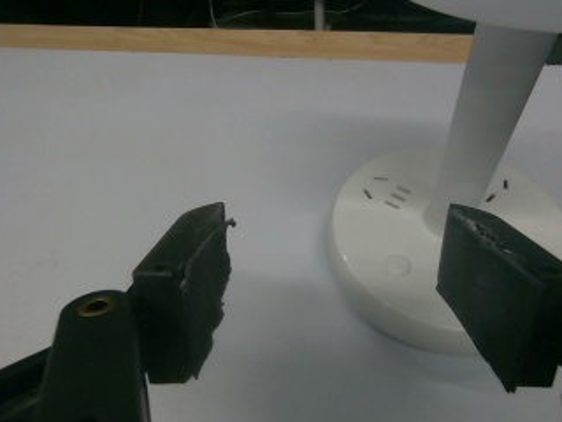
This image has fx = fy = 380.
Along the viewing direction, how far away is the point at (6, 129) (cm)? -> Approximately 32.5cm
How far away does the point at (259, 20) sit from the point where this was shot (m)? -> Approximately 1.741m
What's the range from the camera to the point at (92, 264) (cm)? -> Approximately 22.8cm
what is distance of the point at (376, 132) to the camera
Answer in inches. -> Approximately 11.1in
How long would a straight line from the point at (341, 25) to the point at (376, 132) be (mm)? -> Approximately 1611mm
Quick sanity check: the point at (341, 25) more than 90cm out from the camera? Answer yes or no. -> Yes
